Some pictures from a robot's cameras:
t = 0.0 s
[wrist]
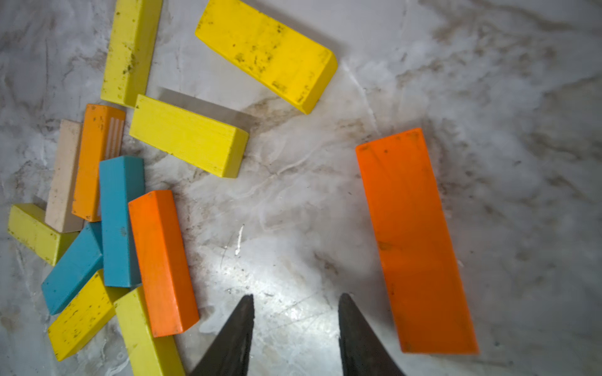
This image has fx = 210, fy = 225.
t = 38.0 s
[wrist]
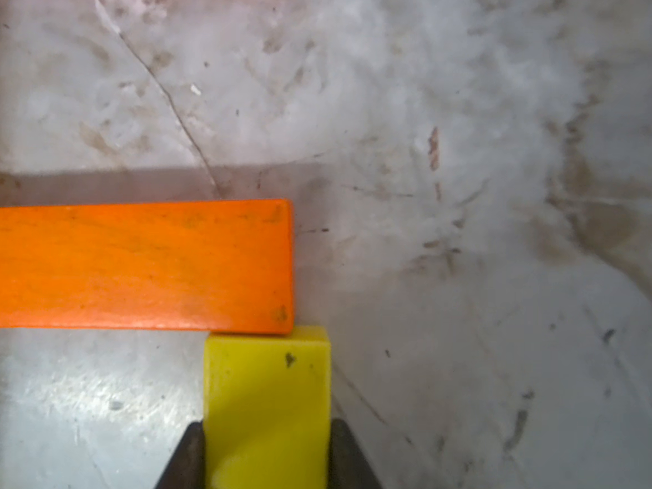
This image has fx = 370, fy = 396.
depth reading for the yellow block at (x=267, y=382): 3.3 inches
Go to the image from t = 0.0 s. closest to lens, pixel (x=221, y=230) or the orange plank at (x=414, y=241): The orange plank at (x=414, y=241)
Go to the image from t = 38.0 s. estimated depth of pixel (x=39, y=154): 3.6 inches
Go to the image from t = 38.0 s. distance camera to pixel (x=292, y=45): 3.6 inches
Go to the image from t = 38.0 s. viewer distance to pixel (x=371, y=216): 3.8 inches
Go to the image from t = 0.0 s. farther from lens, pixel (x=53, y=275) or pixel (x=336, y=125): Pixel (x=53, y=275)
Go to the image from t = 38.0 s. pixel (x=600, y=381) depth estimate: 4.0 inches
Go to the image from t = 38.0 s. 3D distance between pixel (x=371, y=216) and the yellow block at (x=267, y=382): 1.8 inches
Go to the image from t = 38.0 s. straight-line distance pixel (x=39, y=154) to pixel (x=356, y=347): 3.9 inches
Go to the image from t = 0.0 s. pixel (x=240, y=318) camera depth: 3.1 inches
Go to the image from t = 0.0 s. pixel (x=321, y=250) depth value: 4.6 inches
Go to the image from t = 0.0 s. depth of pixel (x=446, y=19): 4.0 inches
